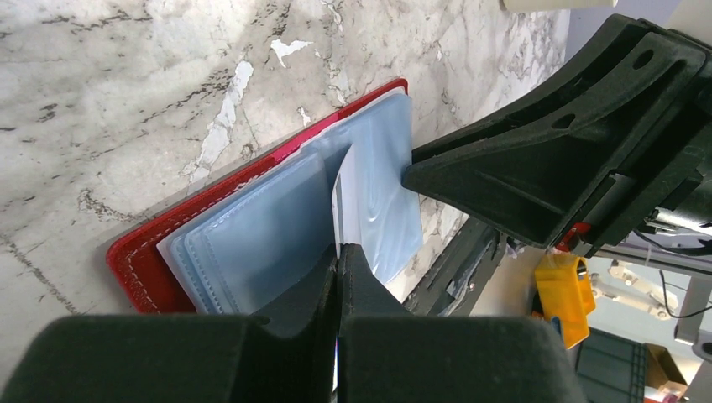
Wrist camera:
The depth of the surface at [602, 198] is 16.3 centimetres.
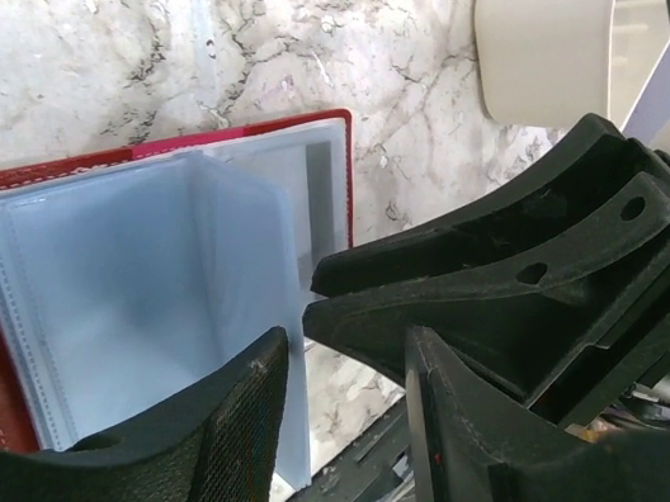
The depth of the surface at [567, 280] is 15.3 centimetres.
